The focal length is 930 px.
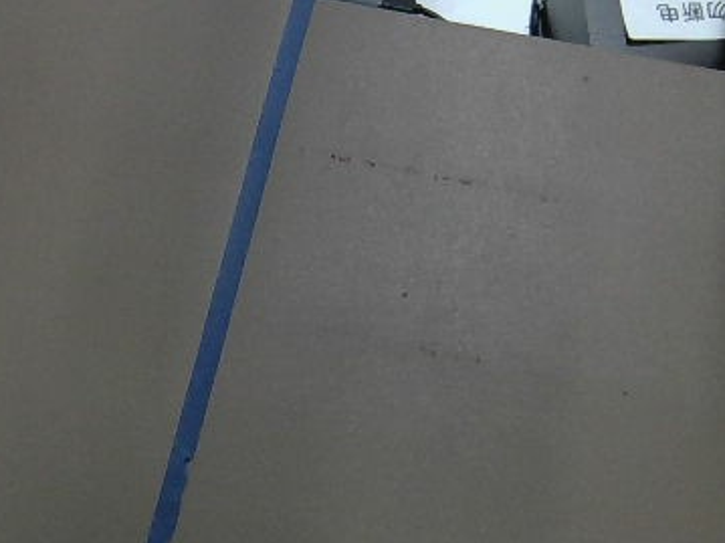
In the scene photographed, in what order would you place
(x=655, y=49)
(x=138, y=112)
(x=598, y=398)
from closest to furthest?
(x=598, y=398)
(x=138, y=112)
(x=655, y=49)

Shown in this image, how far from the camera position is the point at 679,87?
1.481 feet

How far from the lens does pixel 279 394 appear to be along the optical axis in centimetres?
39.1

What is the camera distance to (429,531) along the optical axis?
0.377m

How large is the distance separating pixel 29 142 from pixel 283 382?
0.530 feet

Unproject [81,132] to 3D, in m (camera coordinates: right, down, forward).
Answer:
(-0.128, -0.064, 0.423)

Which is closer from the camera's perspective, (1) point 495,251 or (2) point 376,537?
(2) point 376,537

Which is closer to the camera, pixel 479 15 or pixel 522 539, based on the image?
pixel 522 539

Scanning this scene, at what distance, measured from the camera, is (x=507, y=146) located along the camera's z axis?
1.430ft

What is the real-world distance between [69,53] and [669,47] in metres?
0.295

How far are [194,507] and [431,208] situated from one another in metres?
0.166

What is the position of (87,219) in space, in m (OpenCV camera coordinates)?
(-0.122, -0.024, 0.410)

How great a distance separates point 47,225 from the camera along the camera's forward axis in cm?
40.8

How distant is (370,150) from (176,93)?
9.3 cm

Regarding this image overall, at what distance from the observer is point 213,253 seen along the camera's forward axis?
409 mm

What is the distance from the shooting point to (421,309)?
1.338 ft

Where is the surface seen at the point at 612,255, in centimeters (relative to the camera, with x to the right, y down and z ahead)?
(10.8, -0.6, 42.3)

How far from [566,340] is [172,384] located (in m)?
0.169

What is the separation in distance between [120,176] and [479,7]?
10.24 inches

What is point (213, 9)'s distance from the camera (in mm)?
448

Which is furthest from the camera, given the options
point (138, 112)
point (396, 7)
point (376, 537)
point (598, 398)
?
point (396, 7)

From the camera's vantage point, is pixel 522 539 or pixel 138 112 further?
pixel 138 112

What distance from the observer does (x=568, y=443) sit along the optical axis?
1.293 ft
